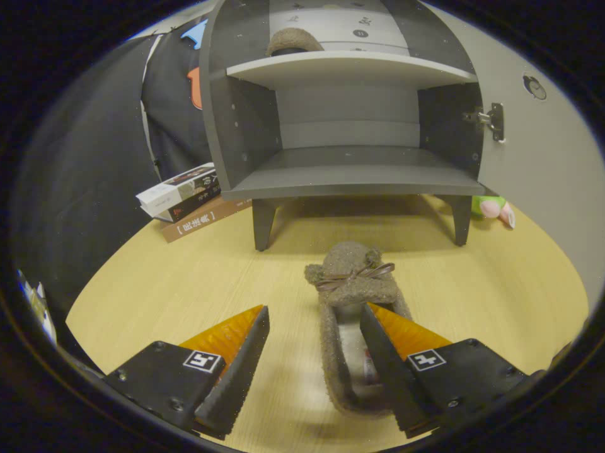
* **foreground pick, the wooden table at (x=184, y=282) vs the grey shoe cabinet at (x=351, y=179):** the grey shoe cabinet
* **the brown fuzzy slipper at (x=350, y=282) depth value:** 6.1 inches
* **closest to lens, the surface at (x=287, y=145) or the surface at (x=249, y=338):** the surface at (x=249, y=338)
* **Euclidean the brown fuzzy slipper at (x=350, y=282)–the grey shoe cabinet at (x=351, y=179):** 4.9 inches
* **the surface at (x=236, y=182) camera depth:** 9.5 inches
